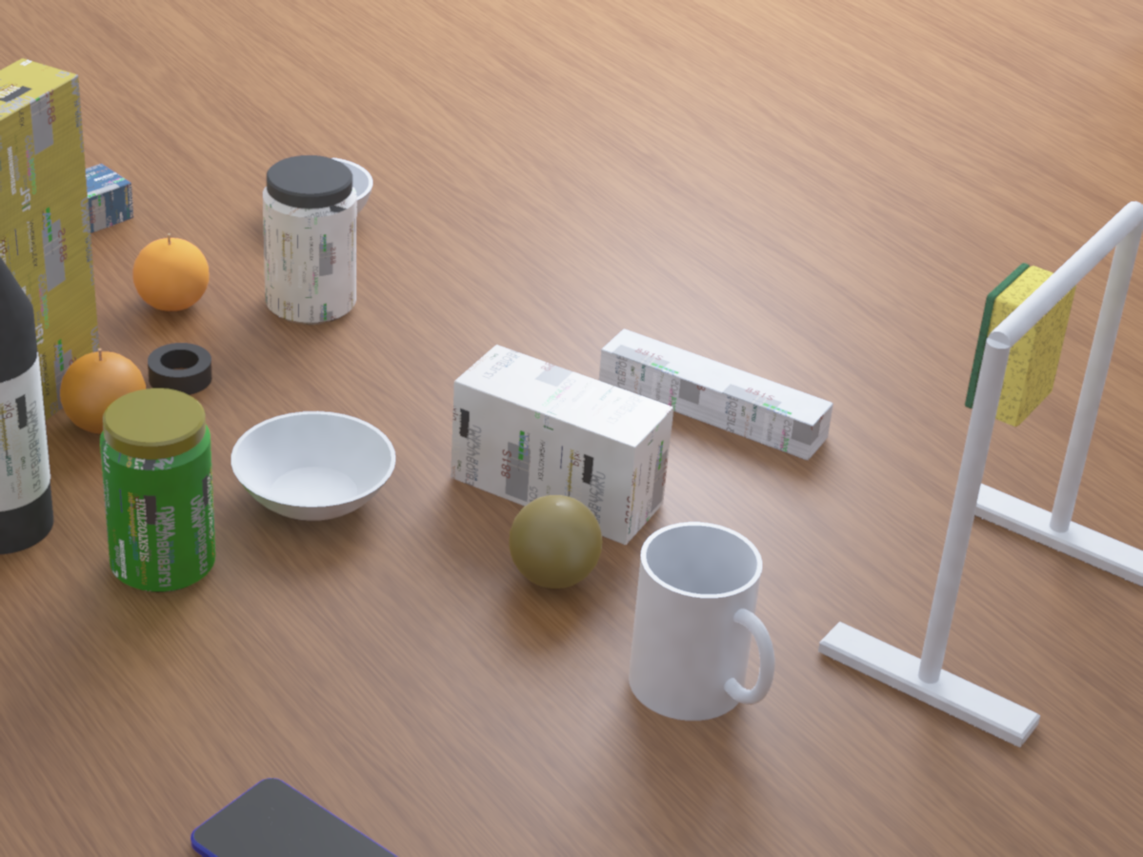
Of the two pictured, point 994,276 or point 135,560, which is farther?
point 994,276

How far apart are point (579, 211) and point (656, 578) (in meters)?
0.710

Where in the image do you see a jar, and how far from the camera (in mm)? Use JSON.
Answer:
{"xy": [158, 489], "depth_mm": 1473}

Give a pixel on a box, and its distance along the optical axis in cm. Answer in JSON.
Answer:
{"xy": [560, 440], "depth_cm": 159.4}

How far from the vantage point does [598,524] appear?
1553 millimetres

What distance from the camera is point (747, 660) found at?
1.458 meters

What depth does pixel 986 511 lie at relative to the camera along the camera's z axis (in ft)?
5.456

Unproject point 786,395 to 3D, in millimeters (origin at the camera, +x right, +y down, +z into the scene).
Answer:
(177, -27, 1734)

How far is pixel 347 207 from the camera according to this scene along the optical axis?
179.4 cm

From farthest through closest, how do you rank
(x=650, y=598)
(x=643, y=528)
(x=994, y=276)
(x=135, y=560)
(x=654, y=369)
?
(x=994, y=276) → (x=654, y=369) → (x=643, y=528) → (x=135, y=560) → (x=650, y=598)

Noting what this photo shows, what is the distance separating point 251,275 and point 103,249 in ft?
0.471

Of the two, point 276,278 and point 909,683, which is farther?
point 276,278

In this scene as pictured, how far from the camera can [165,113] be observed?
84.99 inches

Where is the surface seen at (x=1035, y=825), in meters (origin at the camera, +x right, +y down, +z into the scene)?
(0.307, 0.262, 1.393)

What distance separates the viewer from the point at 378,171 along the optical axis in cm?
208.4

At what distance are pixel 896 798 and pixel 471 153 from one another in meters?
0.949

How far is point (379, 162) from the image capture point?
2.101 m

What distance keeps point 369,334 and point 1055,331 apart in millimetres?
651

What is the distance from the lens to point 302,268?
180.5 centimetres
